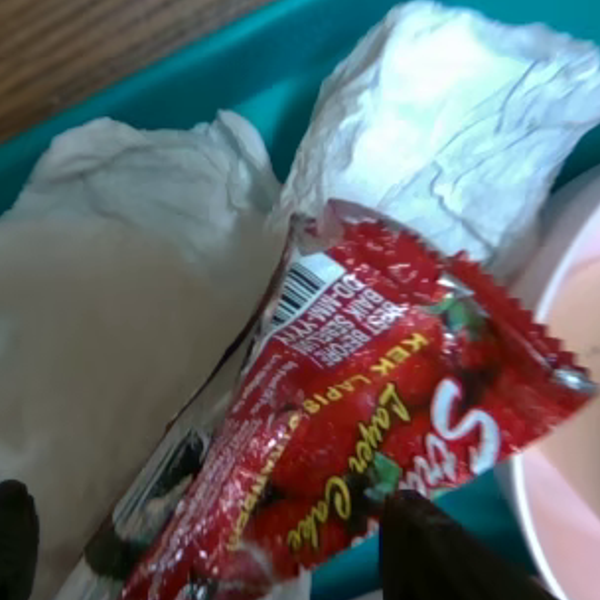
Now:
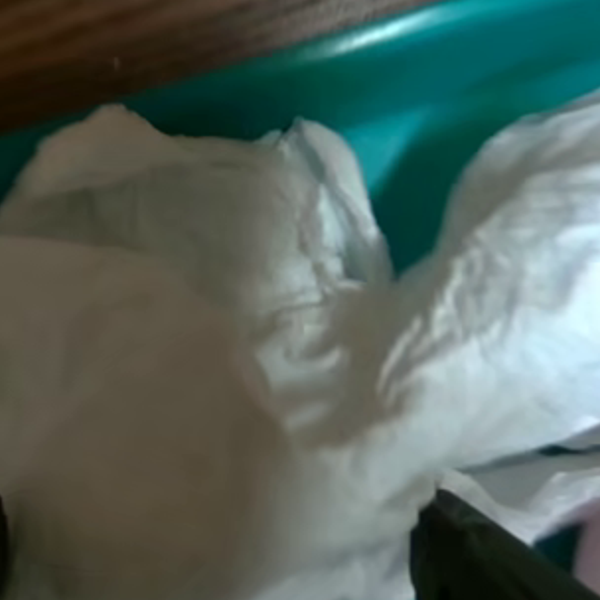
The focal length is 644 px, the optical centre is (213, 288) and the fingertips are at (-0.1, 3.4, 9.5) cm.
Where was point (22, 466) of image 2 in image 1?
[32, 390]
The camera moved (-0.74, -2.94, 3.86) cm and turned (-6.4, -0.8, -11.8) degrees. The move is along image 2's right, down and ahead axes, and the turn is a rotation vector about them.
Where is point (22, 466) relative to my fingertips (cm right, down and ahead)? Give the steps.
Same point in image 1: (32, 390)
Lens distortion: small
With the camera's turn undone = (32, 390) rotated by (6.4, 0.8, 11.8) degrees = (34, 280)
Parallax in y = 280 - 466 = -186 px
Pixels from centre = 280 - 288 = -8 px
Depth = (focal length · move down - pixels from centre · move ahead) / parallax = (644 · (-2.94) - (-8) · 3.86) / (-186) = (-1893.36 - (-30.88)) / (-186) = -1862.48 / (-186) = 10.0 cm
Right of the camera = (x - centre x) · depth / focal length = (22 - 213) · 10.0 / 644 = -3.0 cm
Down from the camera = (y - centre y) · depth / focal length = (466 - 288) · 10.0 / 644 = 2.8 cm
From the fingertips = (right, down, depth) - fingertips = (-3.0, 2.8, 10.0) - (-0.1, 3.4, 9.5) = (-2.9, -0.6, 0.5) cm
Would closing now pinch that exact spot? maybe
